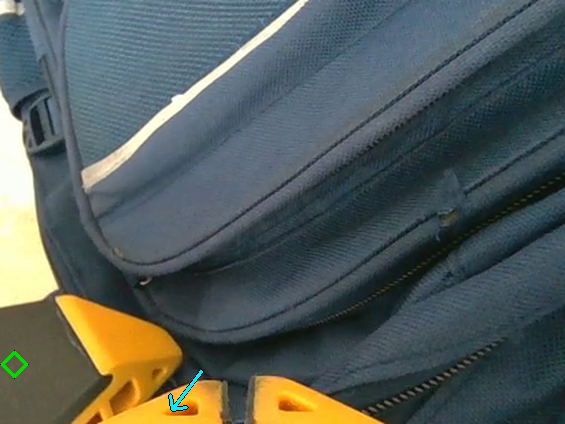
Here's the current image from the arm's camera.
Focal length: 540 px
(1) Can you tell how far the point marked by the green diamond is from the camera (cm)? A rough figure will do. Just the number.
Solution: 14
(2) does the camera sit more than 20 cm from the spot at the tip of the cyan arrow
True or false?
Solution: false
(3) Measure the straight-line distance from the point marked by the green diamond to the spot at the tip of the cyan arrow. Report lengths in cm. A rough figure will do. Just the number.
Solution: 9
